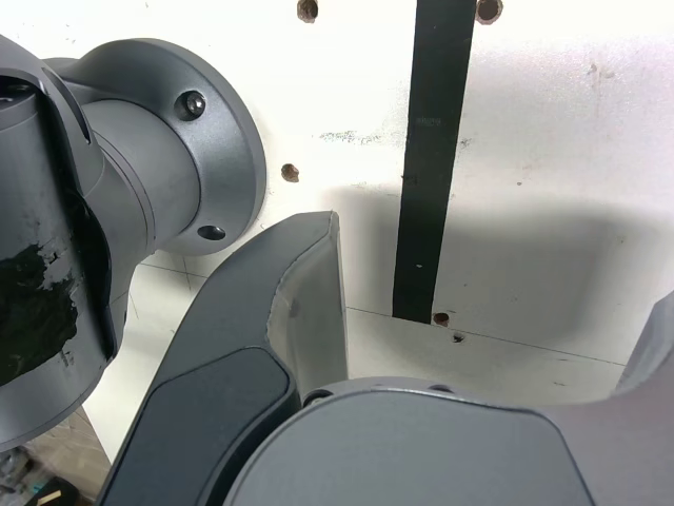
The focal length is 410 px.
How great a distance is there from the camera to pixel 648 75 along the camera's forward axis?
0.13 metres

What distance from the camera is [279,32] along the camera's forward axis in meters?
0.16

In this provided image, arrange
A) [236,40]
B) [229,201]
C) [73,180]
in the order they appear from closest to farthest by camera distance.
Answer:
[73,180] → [236,40] → [229,201]

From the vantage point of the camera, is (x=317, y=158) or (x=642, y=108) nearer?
(x=642, y=108)

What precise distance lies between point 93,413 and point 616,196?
447mm

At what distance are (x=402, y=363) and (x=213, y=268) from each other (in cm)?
12.0

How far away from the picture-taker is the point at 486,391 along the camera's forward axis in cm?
22.3

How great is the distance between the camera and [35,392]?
0.413 feet

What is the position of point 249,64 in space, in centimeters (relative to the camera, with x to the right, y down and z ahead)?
(-3.5, -7.8, 17.0)

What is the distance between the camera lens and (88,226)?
0.13 m

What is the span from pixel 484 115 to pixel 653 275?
0.312 ft

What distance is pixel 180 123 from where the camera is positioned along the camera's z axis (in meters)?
0.17

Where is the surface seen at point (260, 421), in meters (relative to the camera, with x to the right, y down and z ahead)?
(-0.011, 0.026, 0.063)

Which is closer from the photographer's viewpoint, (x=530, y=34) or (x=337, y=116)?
(x=530, y=34)

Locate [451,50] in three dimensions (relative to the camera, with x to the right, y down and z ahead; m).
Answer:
(0.042, -0.072, 0.145)

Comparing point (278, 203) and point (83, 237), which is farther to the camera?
point (278, 203)

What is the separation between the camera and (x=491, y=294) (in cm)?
19.1

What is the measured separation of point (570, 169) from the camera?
0.503ft

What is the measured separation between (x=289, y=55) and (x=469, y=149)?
8.0 cm

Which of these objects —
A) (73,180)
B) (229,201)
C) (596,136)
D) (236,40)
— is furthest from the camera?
(229,201)

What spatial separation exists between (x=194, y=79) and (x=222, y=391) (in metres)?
0.14

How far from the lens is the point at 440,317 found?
207 millimetres

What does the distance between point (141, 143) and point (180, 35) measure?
54mm
